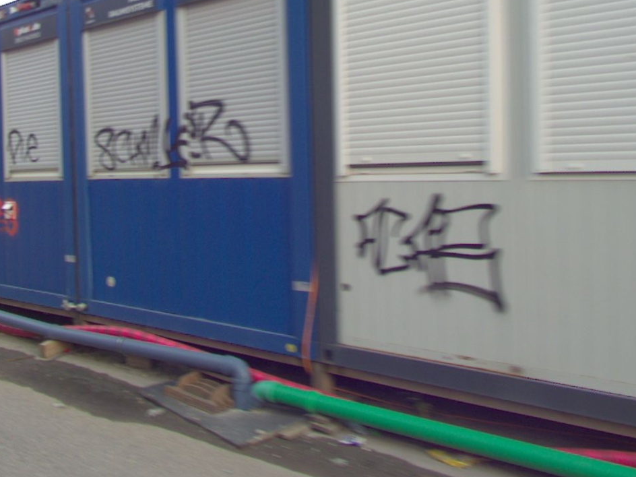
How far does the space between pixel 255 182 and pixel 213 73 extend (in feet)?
2.63

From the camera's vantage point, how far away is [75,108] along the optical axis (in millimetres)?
5334

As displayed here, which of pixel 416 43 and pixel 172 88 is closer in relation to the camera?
pixel 416 43

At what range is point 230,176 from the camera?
451cm

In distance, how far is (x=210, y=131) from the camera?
4.53 m

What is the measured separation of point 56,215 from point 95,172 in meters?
0.65

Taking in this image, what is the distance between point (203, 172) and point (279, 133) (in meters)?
0.73

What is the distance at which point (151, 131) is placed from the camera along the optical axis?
4.84 metres

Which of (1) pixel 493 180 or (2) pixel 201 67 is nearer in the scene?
(1) pixel 493 180

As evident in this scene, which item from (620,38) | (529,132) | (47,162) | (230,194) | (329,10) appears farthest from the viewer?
(47,162)

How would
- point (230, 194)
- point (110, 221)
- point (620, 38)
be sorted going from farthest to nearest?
point (110, 221) > point (230, 194) > point (620, 38)

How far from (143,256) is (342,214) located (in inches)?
69.8

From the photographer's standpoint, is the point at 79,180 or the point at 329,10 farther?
the point at 79,180

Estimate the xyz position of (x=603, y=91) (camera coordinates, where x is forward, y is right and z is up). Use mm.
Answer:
(3180, 1281, 655)

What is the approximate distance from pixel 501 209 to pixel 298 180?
126 cm

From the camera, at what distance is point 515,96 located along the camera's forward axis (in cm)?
341

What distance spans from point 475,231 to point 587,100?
0.81m

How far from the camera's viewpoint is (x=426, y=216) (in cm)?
374

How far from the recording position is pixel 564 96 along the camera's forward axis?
3263mm

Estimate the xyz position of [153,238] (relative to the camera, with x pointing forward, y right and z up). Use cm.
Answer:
(498, -124, 0)

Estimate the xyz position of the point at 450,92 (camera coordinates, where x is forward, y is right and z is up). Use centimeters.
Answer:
(356, 68, 74)

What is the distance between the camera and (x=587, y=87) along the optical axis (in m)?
3.21

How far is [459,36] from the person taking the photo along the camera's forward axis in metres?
3.51
